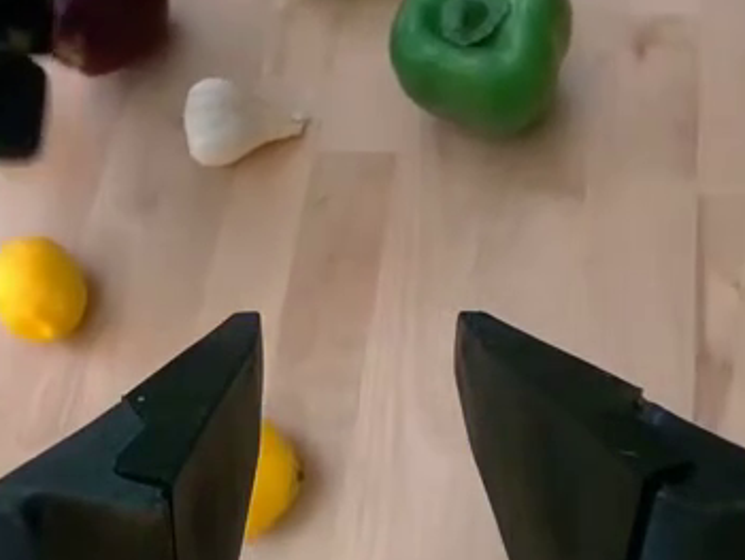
> Taking the gripper as zero, is the lemon at (32, 277)'s sideways error toward the camera's left or right?
Left.
> If only the left half of the picture were kept, would the lemon at (32, 277) be cropped out?
No.
